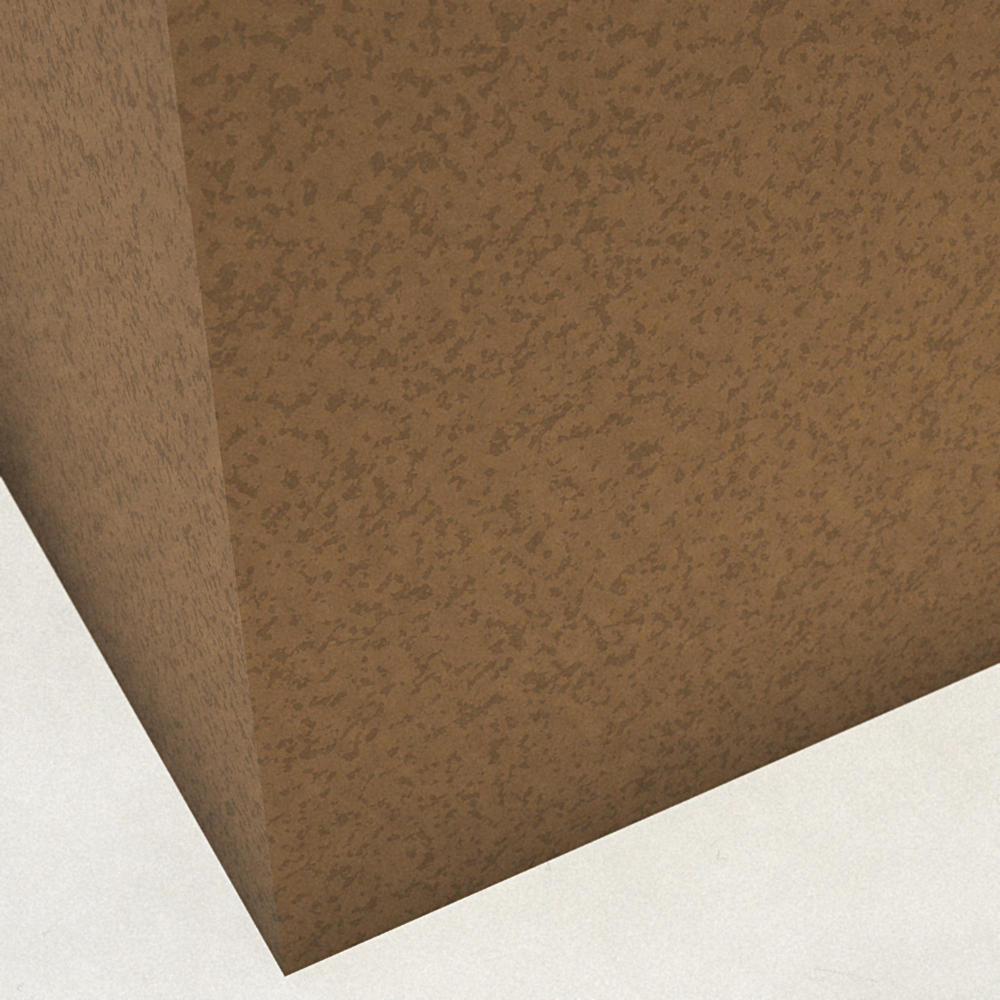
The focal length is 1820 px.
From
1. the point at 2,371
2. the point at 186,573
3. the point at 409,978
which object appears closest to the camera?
the point at 186,573

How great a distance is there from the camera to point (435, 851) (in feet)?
1.108

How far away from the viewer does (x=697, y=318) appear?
29.6 cm

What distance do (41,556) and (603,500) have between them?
0.584 feet

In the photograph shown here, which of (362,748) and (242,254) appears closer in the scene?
(242,254)

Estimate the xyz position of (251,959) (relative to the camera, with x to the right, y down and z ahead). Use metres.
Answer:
(-0.046, 0.086, 0.339)

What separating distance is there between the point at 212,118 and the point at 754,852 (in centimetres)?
19.4

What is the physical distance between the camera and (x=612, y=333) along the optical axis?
0.945 ft

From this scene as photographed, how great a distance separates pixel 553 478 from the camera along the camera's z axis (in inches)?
11.78

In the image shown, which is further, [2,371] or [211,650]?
[2,371]

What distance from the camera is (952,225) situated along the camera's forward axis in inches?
12.38

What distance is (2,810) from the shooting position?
1.209ft

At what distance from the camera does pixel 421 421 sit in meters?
0.278

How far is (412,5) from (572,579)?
0.113 meters

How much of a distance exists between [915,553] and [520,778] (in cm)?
9.2

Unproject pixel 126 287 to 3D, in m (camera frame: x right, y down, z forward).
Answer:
(-0.058, -0.033, 0.281)

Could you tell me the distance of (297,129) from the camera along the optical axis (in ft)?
0.785

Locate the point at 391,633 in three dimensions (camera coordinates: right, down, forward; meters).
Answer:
(-0.018, 0.022, 0.300)

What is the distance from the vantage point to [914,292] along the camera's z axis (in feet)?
1.047

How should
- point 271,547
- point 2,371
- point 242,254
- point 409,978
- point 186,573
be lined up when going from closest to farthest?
point 242,254 < point 271,547 < point 186,573 < point 409,978 < point 2,371

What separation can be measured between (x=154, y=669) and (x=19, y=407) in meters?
0.080

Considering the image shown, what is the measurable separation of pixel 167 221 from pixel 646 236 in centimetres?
7.5

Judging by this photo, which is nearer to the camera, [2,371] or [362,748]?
[362,748]
